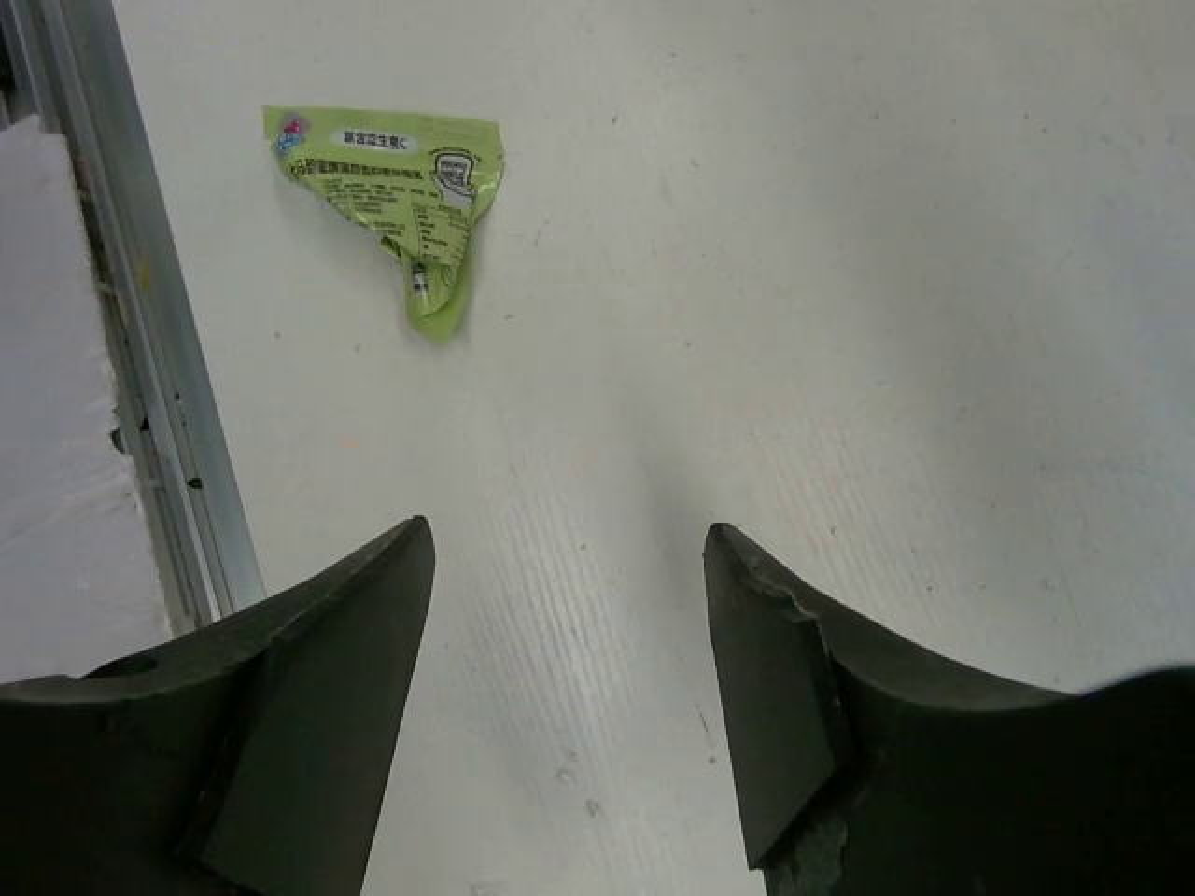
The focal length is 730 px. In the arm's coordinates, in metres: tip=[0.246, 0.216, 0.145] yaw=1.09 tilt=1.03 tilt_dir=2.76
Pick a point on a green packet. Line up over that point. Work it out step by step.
Green packet: at (413, 178)
Spot straight below the gripper: (636, 547)
Error right in the picture ≈ -0.082 m
Error up in the picture ≈ 0.139 m
Picture right, in the arm's axes = (cos(yaw), sin(yaw)) = (cos(1.09), sin(1.09)) = (0.462, 0.887)
Picture up, in the arm's axes = (-sin(yaw), cos(yaw)) = (-0.887, 0.462)
Move = error right × picture right + error up × picture up = -0.082 × (0.462, 0.887) + 0.139 × (-0.887, 0.462) = (-0.161, -0.009) m
New position = tip + move = (0.246, 0.216) + (-0.161, -0.009) = (0.085, 0.207) m
Length of the move = √((-0.161)² + (-0.009)²) = 0.161 m
Lined up to begin with (within 0.02 m)? 0.161 ≥ 0.02, so no
